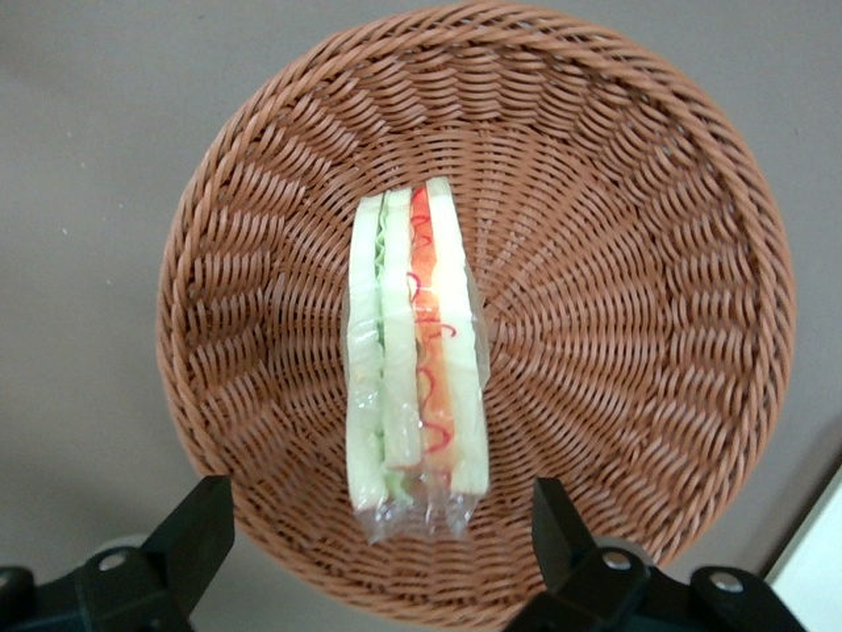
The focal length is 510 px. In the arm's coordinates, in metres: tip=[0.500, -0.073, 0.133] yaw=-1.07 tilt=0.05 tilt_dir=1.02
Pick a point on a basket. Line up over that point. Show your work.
Basket: pixel (621, 223)
Going straight down, the gripper lands at: (387, 481)
Offset right in the picture: about 0.113 m
Offset up in the picture: about 0.091 m
Picture right, in the arm's axes = (cos(yaw), sin(yaw)) = (cos(-1.07), sin(-1.07)) = (0.480, -0.877)
Picture up, in the arm's axes = (-sin(yaw), cos(yaw)) = (0.877, 0.480)
Move = offset right * picture right + offset up * picture up = 0.113 * (0.480, -0.877) + 0.091 * (0.877, 0.480) = (0.134, -0.055) m
Target = tip + move = (0.500, -0.073) + (0.134, -0.055) = (0.634, -0.128) m
Length of the move = sqrt(0.134^2 + (-0.055)^2) = 0.145 m
Lined up before the move (within 0.02 m)? 0.145 >= 0.02, so no
